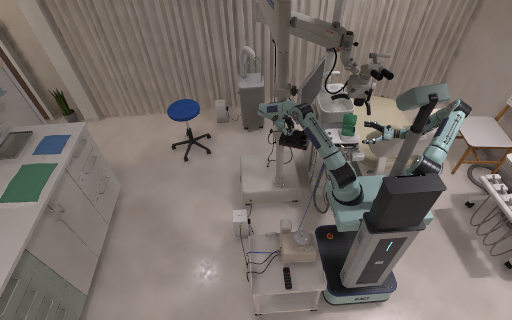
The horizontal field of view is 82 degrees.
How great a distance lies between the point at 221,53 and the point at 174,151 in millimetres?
1225

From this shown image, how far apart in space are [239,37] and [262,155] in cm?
131.9

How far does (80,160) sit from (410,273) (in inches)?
106.65

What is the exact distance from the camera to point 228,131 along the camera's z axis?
3.572m

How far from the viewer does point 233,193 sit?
2.934 metres

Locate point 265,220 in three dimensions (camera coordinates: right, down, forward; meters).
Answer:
(0.087, 0.554, 2.711)

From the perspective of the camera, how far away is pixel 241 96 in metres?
3.191

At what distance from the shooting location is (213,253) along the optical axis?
2510 millimetres

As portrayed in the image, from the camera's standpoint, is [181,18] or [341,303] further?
[181,18]

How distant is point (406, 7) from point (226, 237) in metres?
2.936

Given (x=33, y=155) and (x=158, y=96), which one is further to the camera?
(x=158, y=96)

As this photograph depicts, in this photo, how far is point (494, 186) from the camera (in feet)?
6.732

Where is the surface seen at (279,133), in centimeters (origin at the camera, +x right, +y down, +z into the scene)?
(17.6, -19.9, 221.8)

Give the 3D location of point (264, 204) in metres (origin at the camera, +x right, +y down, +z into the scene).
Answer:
(0.081, 0.426, 2.832)

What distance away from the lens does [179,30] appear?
308.4 centimetres

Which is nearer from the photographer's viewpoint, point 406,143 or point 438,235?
point 406,143

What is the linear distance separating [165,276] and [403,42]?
3.436 metres

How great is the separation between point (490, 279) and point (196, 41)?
3.435 meters

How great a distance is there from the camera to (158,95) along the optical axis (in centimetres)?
364.3

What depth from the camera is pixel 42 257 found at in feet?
5.855

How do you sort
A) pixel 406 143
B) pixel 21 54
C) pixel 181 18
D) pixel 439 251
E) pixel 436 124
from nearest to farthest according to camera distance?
1. pixel 406 143
2. pixel 436 124
3. pixel 439 251
4. pixel 181 18
5. pixel 21 54

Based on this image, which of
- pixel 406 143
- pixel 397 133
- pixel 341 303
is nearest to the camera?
pixel 406 143

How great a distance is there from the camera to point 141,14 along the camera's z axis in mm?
2956
